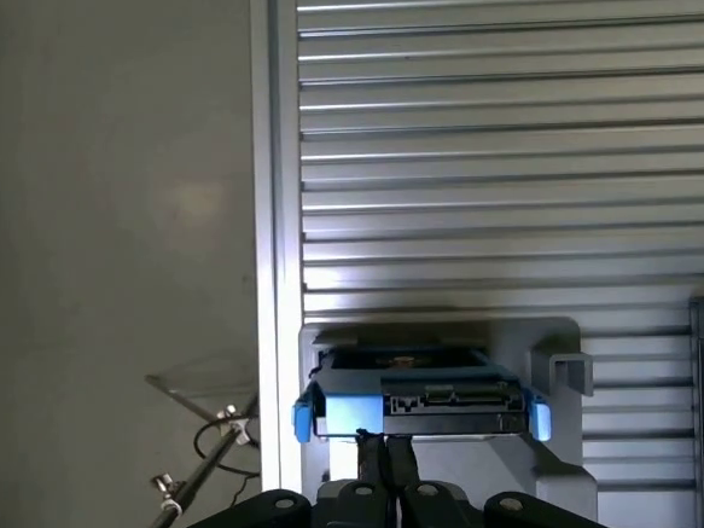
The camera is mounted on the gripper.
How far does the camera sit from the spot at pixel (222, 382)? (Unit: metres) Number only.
1.216
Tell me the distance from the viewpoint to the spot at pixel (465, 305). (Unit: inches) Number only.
14.7
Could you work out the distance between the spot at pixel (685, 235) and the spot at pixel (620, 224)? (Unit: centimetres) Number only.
5.1
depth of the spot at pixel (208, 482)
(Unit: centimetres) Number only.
121.8
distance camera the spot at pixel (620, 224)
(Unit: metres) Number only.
0.371
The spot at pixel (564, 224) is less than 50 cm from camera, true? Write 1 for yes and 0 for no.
1
